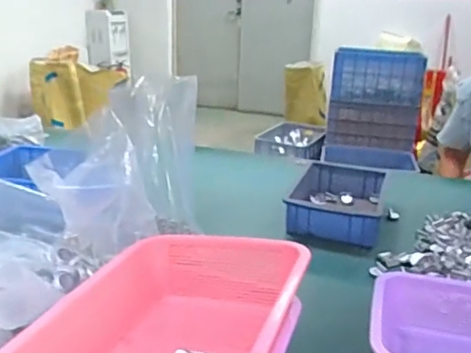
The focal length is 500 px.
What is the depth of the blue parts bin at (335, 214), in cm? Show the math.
Edge pixels: (283, 199), (381, 215)
Physical span ~ 20.0 cm
Span in the image = sqrt((381 - 283)**2 + (215 - 199)**2) = 99 px
Depth = focal length * physical span / span in the image = 500 * 20.0 / 99 = 101.0 cm
